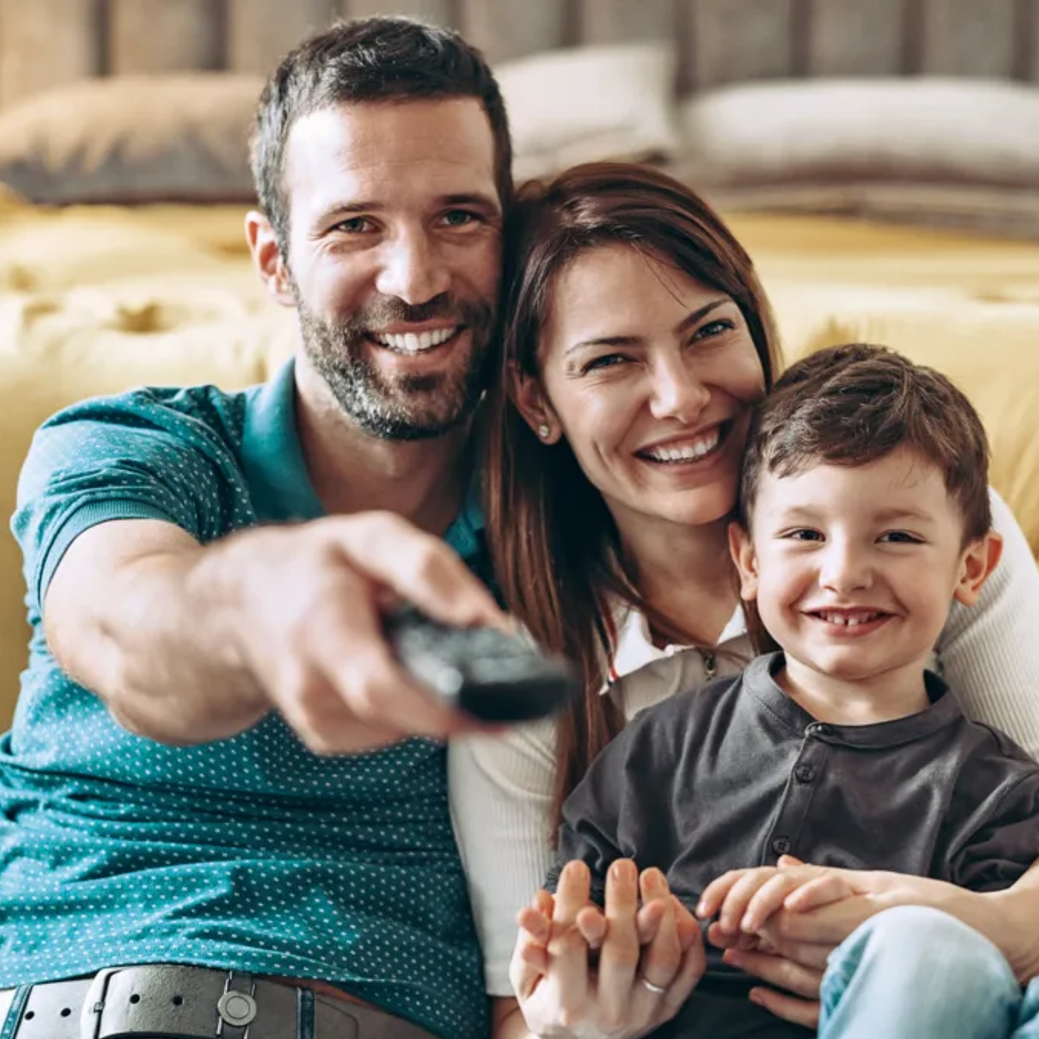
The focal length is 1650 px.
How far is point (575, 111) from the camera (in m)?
2.986
